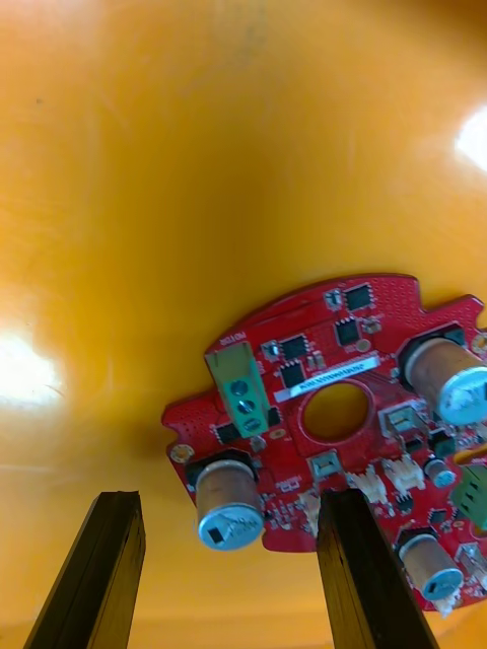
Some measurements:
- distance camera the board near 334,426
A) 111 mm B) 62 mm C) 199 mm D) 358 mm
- A
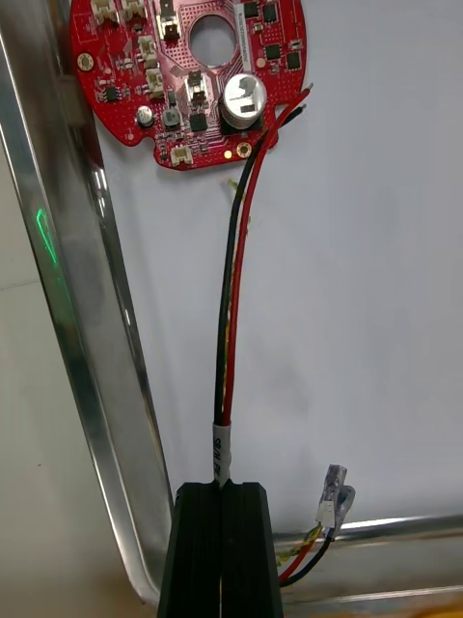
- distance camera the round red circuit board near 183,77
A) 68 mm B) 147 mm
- B
